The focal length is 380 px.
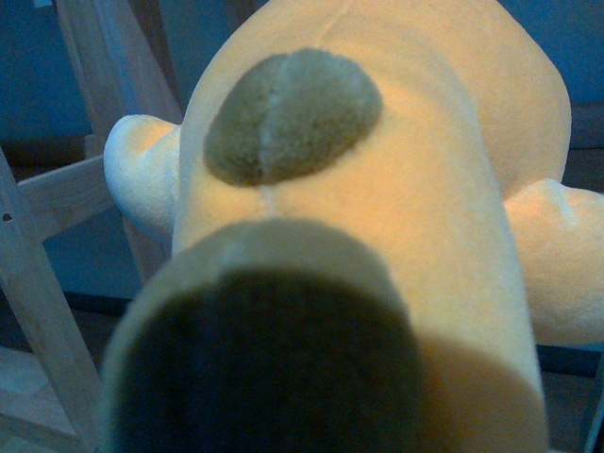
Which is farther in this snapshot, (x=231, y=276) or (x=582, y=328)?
(x=582, y=328)

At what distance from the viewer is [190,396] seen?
0.07 m

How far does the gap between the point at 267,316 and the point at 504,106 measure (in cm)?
8.3

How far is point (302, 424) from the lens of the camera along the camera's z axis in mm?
61

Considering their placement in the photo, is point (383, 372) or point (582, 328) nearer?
point (383, 372)

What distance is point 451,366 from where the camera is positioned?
0.223ft

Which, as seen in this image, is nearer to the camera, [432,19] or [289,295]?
[289,295]

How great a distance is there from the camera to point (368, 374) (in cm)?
6.4

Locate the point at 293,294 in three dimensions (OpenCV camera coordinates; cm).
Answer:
(-0.1, 1.1, 6.5)

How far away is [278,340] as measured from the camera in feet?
0.21

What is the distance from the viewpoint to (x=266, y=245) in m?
0.07

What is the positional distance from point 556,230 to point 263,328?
0.08 meters

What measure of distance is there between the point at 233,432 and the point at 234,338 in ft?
0.05

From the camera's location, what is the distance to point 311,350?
64 mm

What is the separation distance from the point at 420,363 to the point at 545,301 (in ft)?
0.16

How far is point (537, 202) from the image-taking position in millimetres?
98

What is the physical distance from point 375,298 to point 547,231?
0.189ft

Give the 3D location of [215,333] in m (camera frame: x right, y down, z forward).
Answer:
(-0.016, 0.019, 0.068)

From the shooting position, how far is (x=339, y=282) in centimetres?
6.6

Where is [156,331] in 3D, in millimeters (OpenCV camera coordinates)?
(-28, 19, 71)

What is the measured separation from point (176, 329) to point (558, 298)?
9.1 centimetres
